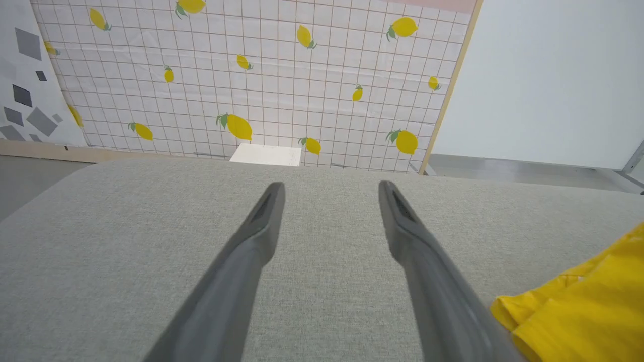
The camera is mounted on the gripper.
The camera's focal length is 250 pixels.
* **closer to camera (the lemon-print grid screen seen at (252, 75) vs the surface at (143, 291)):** The surface at (143, 291)
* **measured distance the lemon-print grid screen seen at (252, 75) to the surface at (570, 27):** 117.6 centimeters
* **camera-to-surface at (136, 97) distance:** 80.7 centimeters
